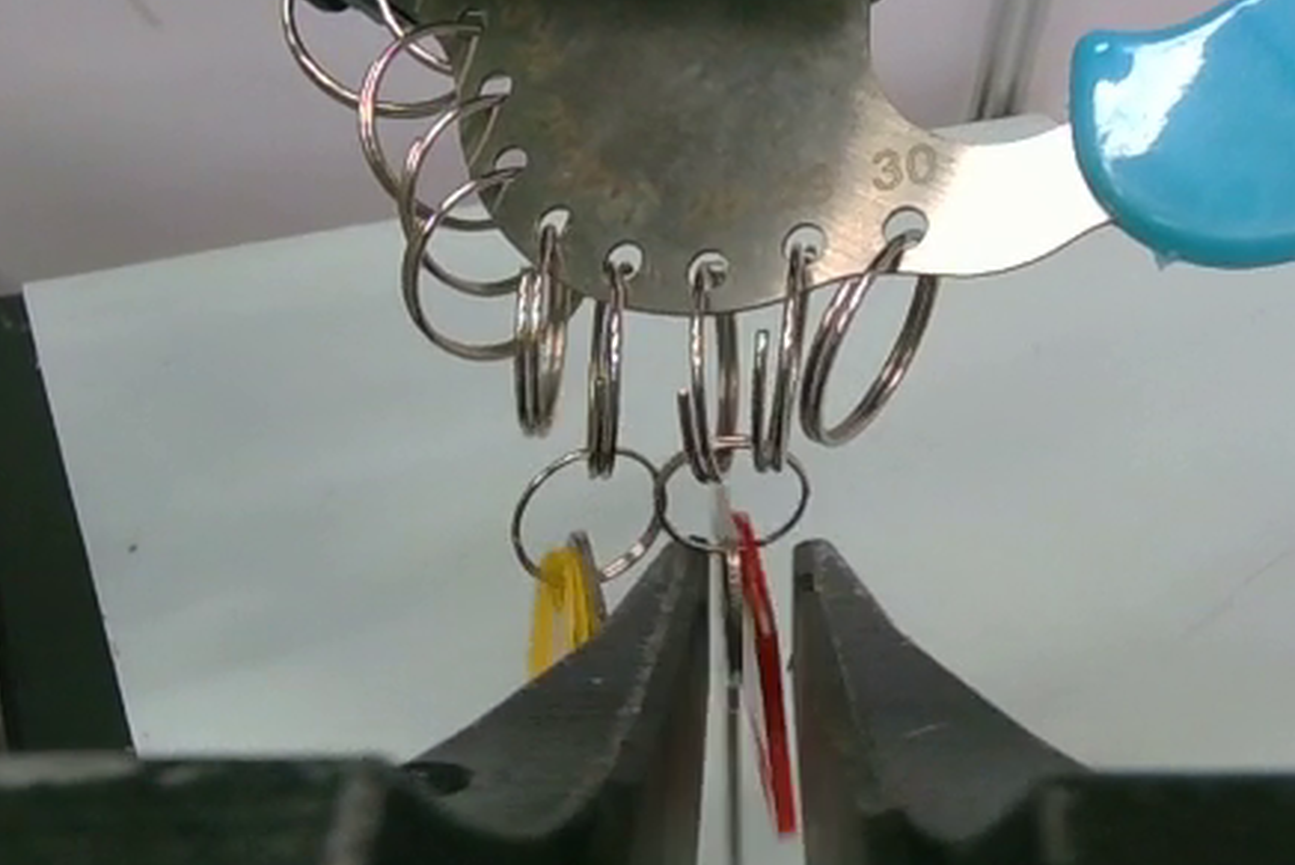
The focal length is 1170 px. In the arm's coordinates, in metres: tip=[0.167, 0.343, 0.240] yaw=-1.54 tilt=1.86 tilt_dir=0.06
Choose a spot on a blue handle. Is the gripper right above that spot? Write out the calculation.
Blue handle: at (1260, 132)
Spot straight below the gripper: (746, 566)
Gap right in the image ≈ 0.040 m
Gap up in the image ≈ -0.016 m (as if seen from straight overhead; perspective puts the point's pixel above the landing spot)
Image right, in the arm's axes = (cos(yaw), sin(yaw)) = (cos(-1.54), sin(-1.54)) = (0.031, -1.000)
Image up, in the arm's axes = (-sin(yaw), cos(yaw)) = (1.000, 0.031)
Move = gap right × image right + gap up × image up = 0.040 × (0.031, -1.000) + (-0.016) × (1.000, 0.031) = (-0.015, -0.040) m
New position = tip + move = (0.167, 0.343) + (-0.015, -0.040) = (0.152, 0.303) m
Distance to move = √((-0.015)² + (-0.040)²) = 0.043 m
Lined up (within 0.02 m)? 0.043 ≥ 0.02, so no
